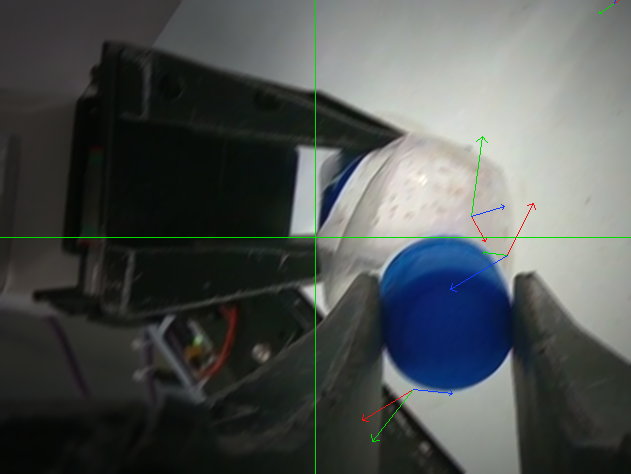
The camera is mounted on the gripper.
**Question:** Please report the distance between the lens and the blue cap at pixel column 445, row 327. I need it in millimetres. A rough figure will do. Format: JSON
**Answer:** {"value_mm": 129}

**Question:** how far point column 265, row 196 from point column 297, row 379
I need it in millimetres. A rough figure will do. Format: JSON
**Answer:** {"value_mm": 184}

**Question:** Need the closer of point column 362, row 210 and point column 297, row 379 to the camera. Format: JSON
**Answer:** {"value": "point column 297, row 379"}

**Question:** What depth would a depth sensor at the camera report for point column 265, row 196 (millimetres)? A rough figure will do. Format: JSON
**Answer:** {"value_mm": 272}

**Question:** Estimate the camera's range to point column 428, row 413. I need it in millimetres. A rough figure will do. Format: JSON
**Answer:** {"value_mm": 450}

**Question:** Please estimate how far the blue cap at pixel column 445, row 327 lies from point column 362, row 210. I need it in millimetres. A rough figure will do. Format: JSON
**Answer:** {"value_mm": 77}

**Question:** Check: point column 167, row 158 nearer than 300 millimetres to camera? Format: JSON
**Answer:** {"value": true}

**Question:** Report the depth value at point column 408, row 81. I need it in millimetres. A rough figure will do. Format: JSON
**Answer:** {"value_mm": 508}

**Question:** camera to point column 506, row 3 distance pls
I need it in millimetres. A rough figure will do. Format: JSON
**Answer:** {"value_mm": 466}

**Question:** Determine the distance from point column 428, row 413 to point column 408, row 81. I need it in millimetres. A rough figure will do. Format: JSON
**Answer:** {"value_mm": 249}

